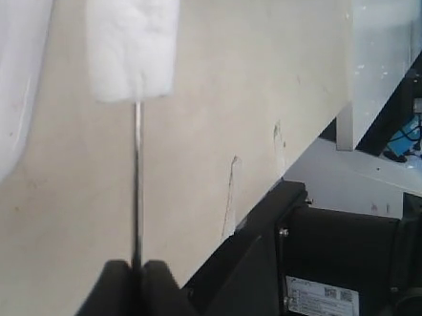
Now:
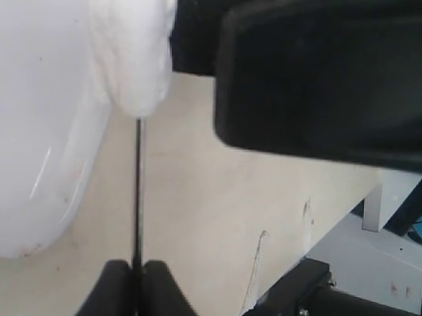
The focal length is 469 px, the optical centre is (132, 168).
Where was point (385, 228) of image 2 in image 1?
[359, 148]
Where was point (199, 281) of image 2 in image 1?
[173, 211]
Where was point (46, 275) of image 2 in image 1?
[3, 216]
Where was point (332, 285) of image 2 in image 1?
[310, 204]
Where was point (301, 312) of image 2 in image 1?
[281, 232]
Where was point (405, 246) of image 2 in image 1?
[381, 166]
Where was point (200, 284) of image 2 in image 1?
[175, 214]
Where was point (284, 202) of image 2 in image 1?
[254, 126]
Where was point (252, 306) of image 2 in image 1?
[232, 233]
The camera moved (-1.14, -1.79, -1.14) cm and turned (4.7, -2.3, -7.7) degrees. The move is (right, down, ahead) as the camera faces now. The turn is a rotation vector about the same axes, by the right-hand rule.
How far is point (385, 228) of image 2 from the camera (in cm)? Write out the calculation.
Match in image 1: (359, 148)
Lens distortion: small
With the camera's turn undone = (359, 148) rotated by (-4.7, 2.3, 7.7) degrees = (381, 219)
Disparity in y = 219 - 228 = -9 px, too small to triangulate
Depth ~ 143.1 cm
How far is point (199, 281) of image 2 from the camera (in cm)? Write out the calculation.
Match in image 1: (173, 211)
Lens distortion: small
With the camera's turn undone = (173, 211) rotated by (-4.7, 2.3, 7.7) degrees = (184, 257)
Disparity in y = 257 - 281 = -24 px
Pixels from centre = 257 - 168 = 89 px
Depth = (focal length * move down - pixels from centre * move ahead) / disparity = (469 * (-1.79) - 89 * (-1.14)) / (-24) = (-839.51 - (-101.46)) / (-24) = -738.05 / (-24) = 30.8 cm
